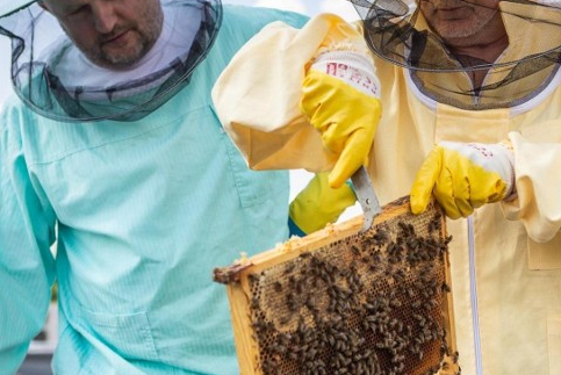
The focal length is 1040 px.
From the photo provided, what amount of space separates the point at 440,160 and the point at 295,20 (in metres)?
1.53

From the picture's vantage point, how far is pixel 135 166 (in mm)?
2974

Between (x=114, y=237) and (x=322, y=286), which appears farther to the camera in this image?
(x=114, y=237)

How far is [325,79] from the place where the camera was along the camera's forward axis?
2027 mm

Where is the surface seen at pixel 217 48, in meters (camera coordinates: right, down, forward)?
(-0.19, -0.43, 3.19)

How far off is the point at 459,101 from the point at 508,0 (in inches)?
9.0

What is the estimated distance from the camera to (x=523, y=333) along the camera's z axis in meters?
2.03

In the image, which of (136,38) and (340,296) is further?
(136,38)

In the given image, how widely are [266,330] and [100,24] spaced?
148 cm

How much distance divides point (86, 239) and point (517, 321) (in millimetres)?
1481

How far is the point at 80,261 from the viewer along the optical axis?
3102 millimetres

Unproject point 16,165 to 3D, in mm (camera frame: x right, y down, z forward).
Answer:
(-800, -67, 3181)

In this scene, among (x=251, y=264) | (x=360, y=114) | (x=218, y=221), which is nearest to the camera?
(x=251, y=264)

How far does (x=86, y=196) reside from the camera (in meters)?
3.03

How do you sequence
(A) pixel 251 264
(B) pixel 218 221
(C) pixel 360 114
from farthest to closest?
1. (B) pixel 218 221
2. (C) pixel 360 114
3. (A) pixel 251 264

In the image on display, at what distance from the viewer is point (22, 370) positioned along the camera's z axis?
20662 mm

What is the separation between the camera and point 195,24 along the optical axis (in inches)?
124

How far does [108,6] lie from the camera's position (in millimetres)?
2972

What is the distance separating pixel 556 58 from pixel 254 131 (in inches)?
24.9

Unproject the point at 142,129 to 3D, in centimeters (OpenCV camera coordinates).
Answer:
(-40, -17, 303)

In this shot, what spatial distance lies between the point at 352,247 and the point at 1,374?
1.52 metres

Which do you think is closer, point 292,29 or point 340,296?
point 340,296

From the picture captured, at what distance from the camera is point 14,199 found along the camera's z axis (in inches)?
125
